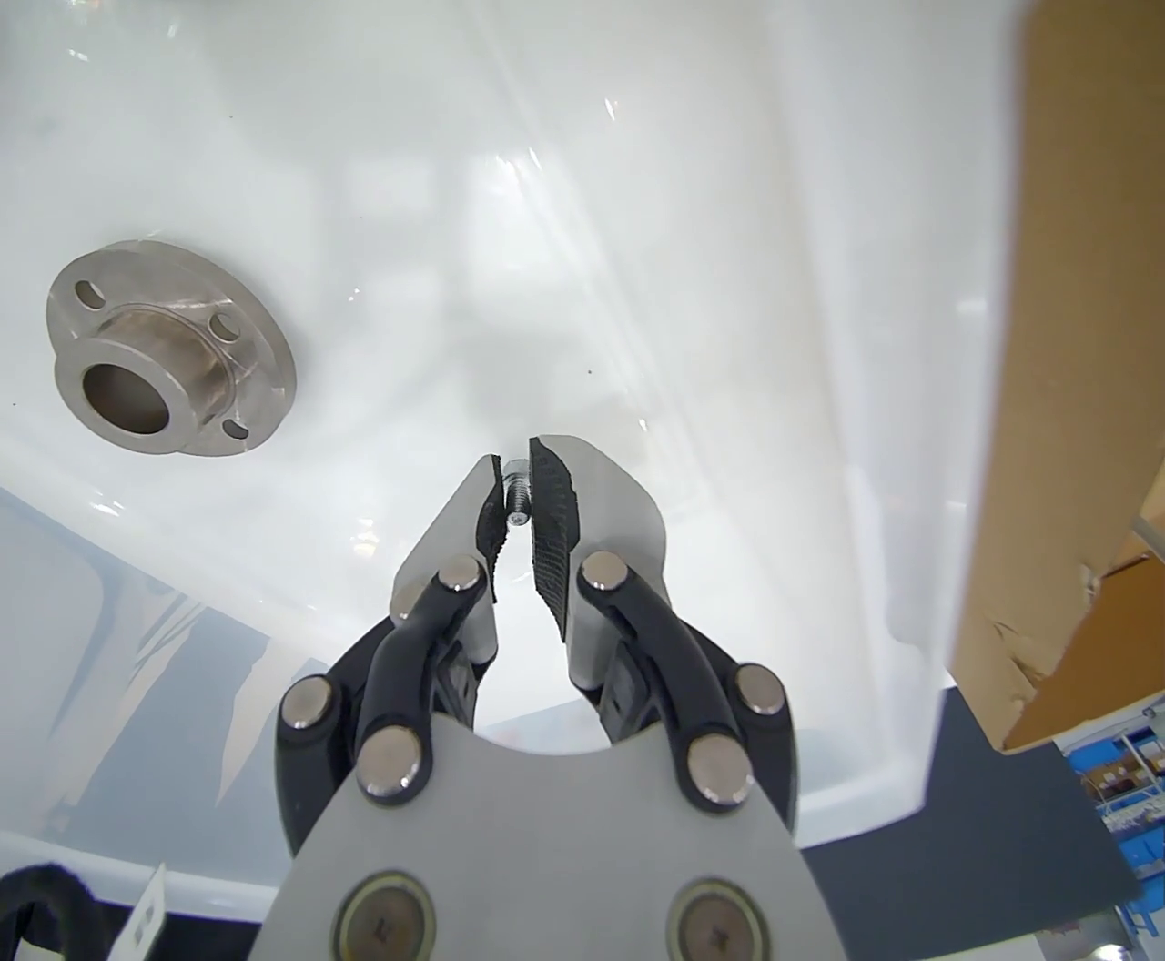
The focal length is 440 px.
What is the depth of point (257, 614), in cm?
19.4
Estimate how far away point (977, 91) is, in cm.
7.5
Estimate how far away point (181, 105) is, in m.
0.079
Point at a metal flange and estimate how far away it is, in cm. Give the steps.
Pixel: (168, 359)
Opposite edges: (171, 245), (171, 452)
Span in the image = 452 − 245 = 207 px
Actual span ≈ 4.7 cm
Distance from the camera = focal length × actual span / span in the image = 440 × 4.7 / 207 = 10.0 cm
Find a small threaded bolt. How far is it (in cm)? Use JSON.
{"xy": [516, 500], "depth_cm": 12.3}
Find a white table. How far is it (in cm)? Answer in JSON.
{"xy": [637, 227], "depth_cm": 9.8}
